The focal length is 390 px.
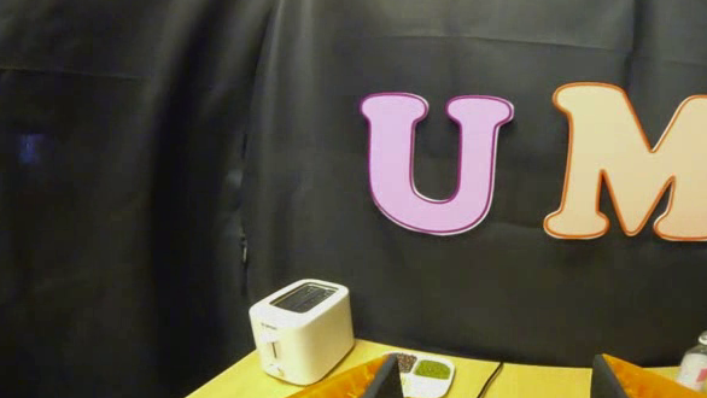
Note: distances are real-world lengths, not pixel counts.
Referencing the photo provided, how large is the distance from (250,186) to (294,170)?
0.453 feet

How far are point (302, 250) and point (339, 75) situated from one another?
1.377ft

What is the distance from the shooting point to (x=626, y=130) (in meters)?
0.50

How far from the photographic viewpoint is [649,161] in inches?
19.16

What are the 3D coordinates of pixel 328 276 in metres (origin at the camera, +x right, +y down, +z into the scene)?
(-0.060, 0.185, 0.817)

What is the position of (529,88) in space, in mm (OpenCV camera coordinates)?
(286, -217, 578)

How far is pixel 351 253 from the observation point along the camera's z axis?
78.4 centimetres

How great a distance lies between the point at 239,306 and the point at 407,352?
461 millimetres

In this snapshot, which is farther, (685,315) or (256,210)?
(256,210)

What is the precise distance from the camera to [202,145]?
856 millimetres

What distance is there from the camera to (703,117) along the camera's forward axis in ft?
1.41

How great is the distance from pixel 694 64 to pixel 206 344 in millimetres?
1295

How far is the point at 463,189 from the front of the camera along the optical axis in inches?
25.82

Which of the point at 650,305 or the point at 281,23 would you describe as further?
the point at 281,23

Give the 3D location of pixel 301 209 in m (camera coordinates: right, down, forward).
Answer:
(-0.115, 0.024, 0.829)

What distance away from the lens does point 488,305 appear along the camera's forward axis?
2.182 feet

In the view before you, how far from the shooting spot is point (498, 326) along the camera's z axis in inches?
26.02

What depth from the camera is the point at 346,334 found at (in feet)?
2.40

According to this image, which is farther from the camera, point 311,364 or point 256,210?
point 256,210

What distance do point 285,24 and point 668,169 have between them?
0.88m

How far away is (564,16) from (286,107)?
0.60 metres
